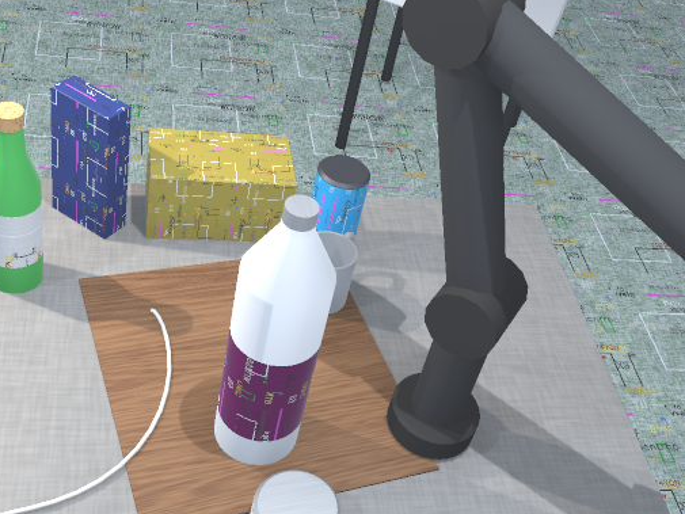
(1) how far the box at pixel [216, 185] from the bottle at pixel [12, 206]
Use cm.
Solution: Close to 24.6 cm.
(2) If I drew a straight line from the spot at pixel [620, 182] to the spot at pixel [539, 15], how long would it be in cm?
Solution: Approximately 157.3 cm.
(3) I'm wondering how far the spot at pixel [404, 315] is from the spot at pixel [451, 507]. Use cm.
Solution: Straight line: 27.3 cm.
